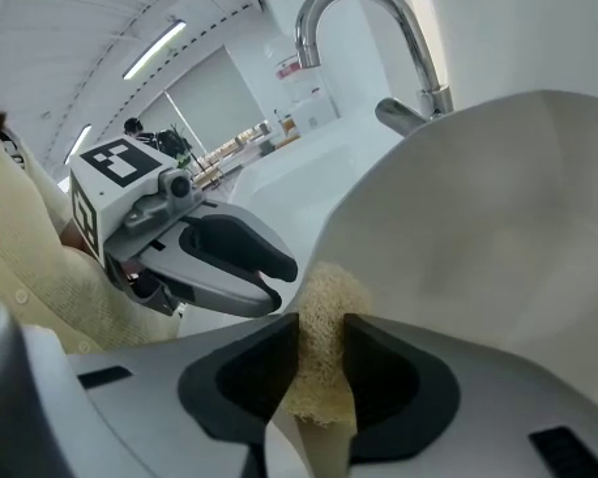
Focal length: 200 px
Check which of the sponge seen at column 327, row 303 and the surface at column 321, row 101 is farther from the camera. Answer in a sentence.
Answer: Of the two, the sponge seen at column 327, row 303 and the surface at column 321, row 101, the farther is the surface at column 321, row 101.
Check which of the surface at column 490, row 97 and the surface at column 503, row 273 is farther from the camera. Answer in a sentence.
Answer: Of the two, the surface at column 490, row 97 and the surface at column 503, row 273, the farther is the surface at column 490, row 97.
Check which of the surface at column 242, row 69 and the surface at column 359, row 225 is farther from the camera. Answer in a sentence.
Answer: Of the two, the surface at column 242, row 69 and the surface at column 359, row 225, the farther is the surface at column 242, row 69.
